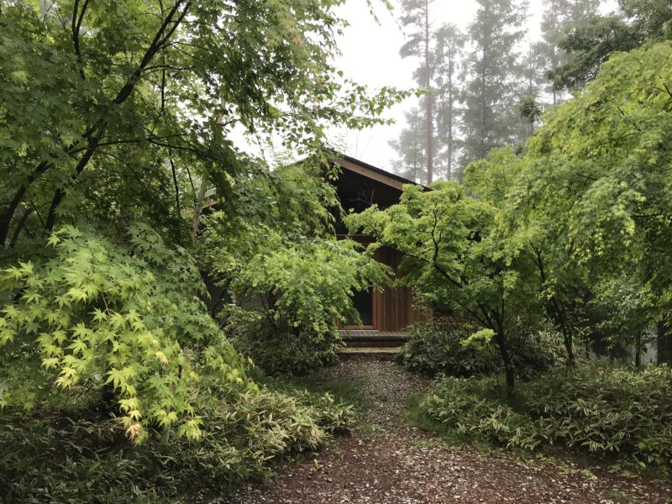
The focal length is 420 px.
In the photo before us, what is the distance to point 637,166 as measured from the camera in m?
4.15

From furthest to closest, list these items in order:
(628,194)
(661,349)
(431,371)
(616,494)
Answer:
(661,349) > (431,371) > (616,494) > (628,194)

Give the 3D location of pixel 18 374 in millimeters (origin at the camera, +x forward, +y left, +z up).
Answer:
(2385, 1804, -695)

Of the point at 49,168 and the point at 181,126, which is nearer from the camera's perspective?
the point at 49,168

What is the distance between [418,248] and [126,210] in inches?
184

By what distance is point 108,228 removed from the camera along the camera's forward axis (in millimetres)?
3840

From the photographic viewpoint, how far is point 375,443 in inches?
245

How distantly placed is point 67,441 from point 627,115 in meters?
7.42

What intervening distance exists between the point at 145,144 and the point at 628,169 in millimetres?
4636

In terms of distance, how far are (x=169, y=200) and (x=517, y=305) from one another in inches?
232

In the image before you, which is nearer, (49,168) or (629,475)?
(49,168)

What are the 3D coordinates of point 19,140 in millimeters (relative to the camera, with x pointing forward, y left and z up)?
(2521, 1902, 669)

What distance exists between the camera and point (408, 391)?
8398 mm

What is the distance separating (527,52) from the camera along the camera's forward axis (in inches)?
1192

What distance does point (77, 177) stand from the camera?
3.50m

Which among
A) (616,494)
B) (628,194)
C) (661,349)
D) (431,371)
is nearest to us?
(628,194)

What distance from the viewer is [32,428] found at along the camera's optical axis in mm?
4980

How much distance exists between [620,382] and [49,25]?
9412 millimetres

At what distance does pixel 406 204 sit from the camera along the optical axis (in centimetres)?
779

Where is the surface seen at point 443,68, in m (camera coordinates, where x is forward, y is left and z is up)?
(30.75, -7.85, 13.46)

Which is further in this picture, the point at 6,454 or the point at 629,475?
the point at 629,475

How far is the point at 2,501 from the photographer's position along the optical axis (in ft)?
12.3

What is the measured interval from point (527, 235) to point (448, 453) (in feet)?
10.6
